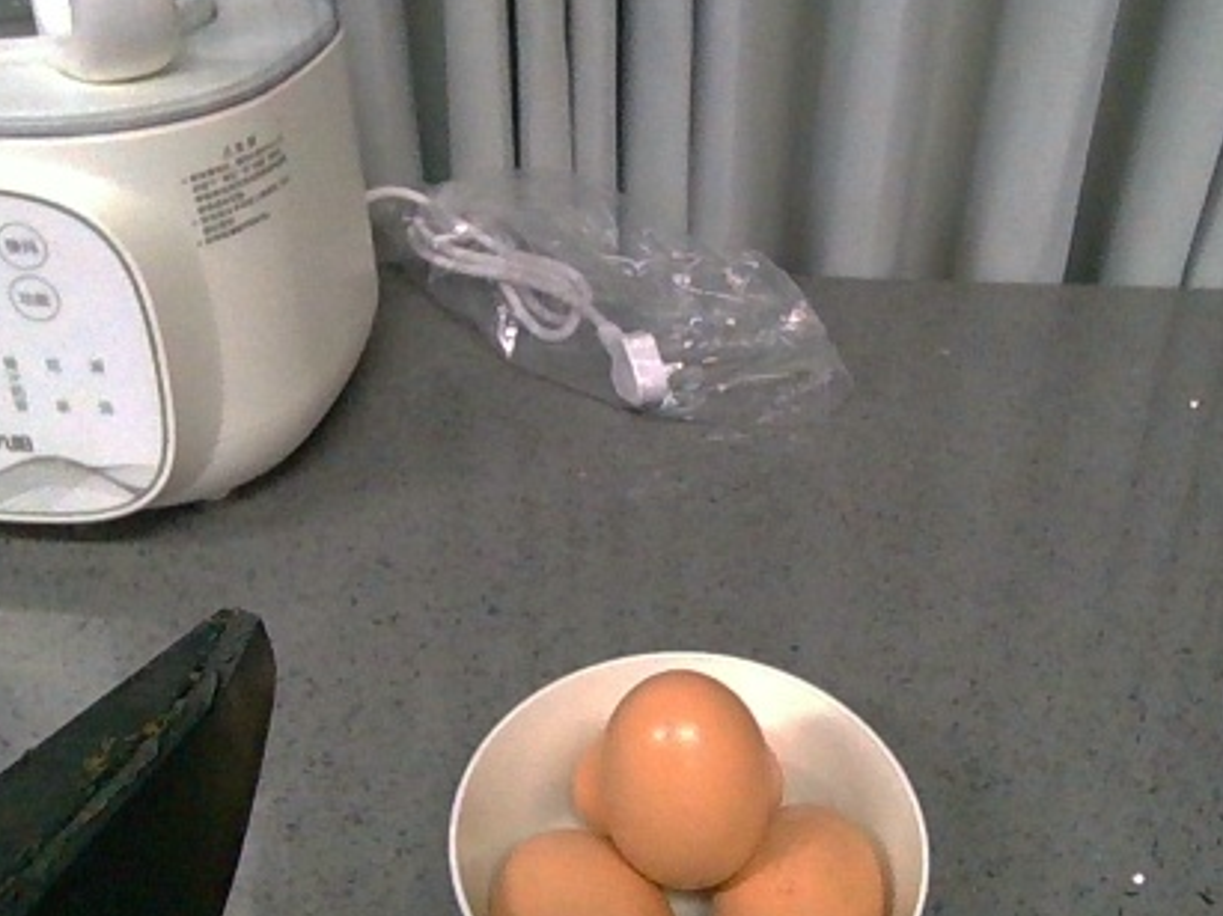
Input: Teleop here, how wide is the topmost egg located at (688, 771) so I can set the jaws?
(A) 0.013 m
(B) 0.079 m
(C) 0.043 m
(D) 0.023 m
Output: C
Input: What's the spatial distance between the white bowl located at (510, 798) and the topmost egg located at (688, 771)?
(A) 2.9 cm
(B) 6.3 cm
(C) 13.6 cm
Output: B
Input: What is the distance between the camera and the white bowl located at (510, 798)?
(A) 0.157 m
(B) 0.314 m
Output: B
